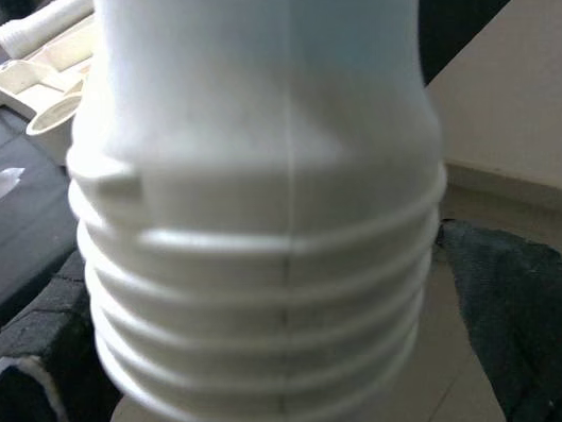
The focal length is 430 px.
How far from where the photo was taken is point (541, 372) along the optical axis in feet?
0.226

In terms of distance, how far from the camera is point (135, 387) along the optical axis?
0.211 ft

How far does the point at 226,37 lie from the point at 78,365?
2.08 inches

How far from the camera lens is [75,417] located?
0.064 m

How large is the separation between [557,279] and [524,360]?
15 millimetres

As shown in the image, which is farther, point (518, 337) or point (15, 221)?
point (15, 221)

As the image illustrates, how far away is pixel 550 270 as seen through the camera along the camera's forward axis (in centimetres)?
7.5

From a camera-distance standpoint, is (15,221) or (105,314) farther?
(15,221)

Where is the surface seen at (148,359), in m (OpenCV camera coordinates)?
(-0.019, 0.021, 0.063)

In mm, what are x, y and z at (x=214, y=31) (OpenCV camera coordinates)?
(-10, -27, 63)

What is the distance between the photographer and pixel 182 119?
56mm

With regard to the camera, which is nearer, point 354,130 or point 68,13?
point 354,130

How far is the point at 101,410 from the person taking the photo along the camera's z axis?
6.8cm

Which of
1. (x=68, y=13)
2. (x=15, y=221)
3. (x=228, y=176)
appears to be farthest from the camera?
(x=68, y=13)

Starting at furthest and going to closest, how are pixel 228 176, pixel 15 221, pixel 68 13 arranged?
pixel 68 13 > pixel 15 221 > pixel 228 176

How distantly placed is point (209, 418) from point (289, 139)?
1.75 inches

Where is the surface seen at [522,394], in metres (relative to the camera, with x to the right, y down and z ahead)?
(0.040, 0.030, 0.073)

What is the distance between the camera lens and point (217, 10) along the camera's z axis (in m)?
0.063

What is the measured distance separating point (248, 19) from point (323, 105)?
0.015 m

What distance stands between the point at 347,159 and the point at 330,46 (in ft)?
0.049

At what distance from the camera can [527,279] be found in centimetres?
7.6

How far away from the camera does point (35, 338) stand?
0.209 ft

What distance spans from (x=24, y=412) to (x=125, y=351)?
0.051 feet
